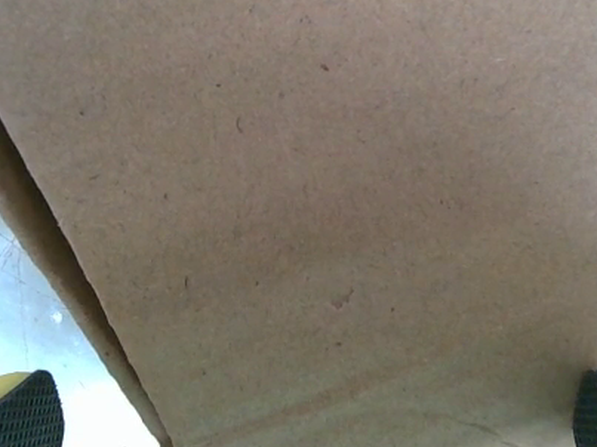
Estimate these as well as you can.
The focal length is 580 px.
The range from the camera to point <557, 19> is 69 mm.
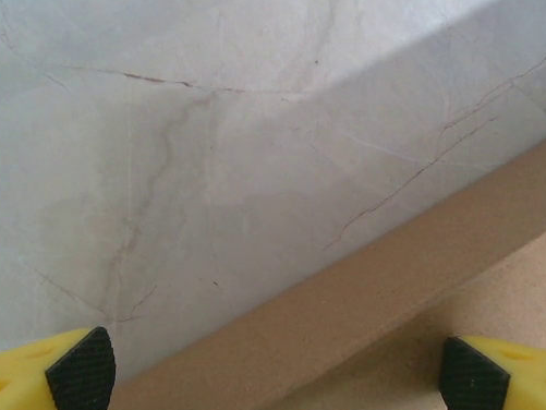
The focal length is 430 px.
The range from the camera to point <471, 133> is 139 mm.
